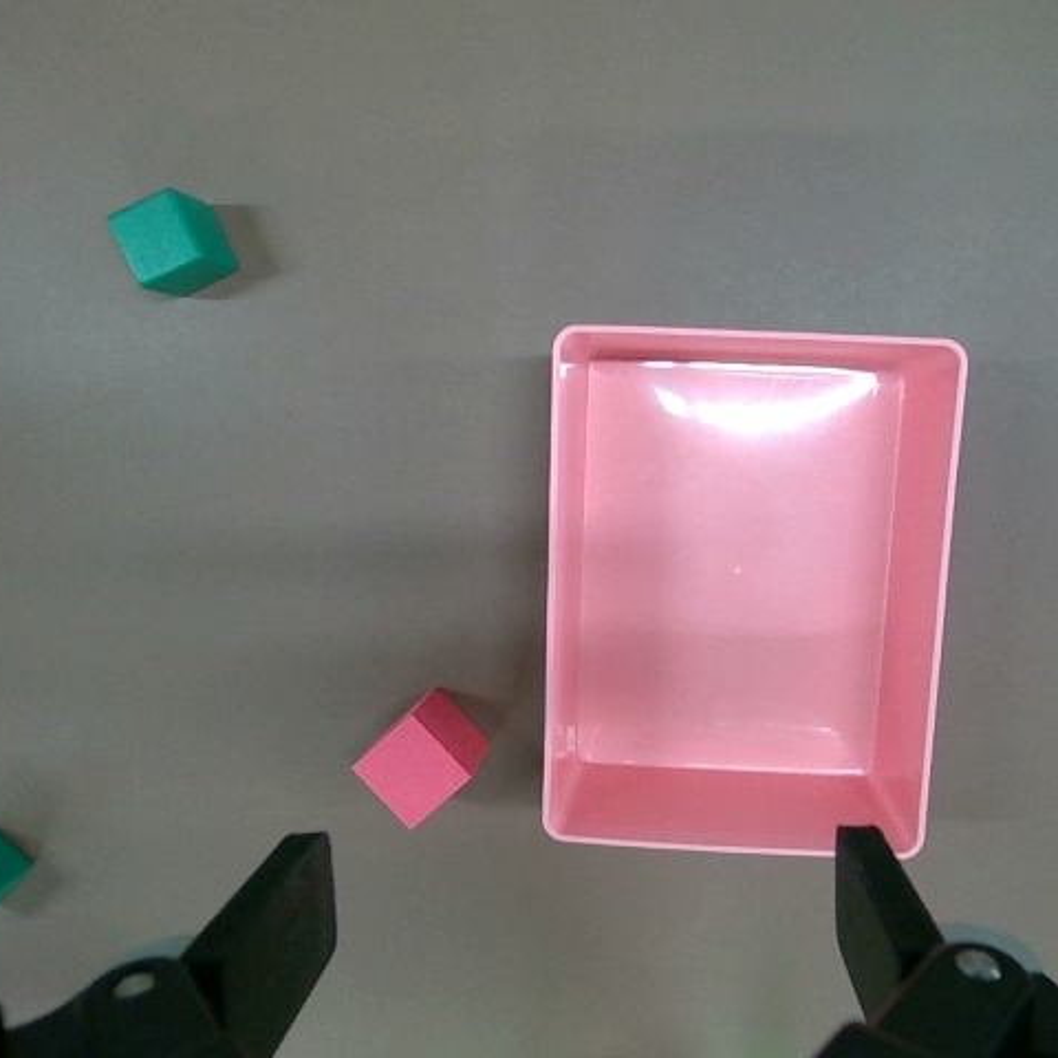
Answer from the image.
(1) For a two-finger grasp, how wide is the green cube seen at (168, 232) (cm)? A rough figure will do.
Solution: Roughly 7 centimeters.
(2) How far does the green cube seen at (168, 232) sit from the pink bin seen at (752, 490) (cm)? A rough figure will do.
Solution: Roughly 42 centimeters.
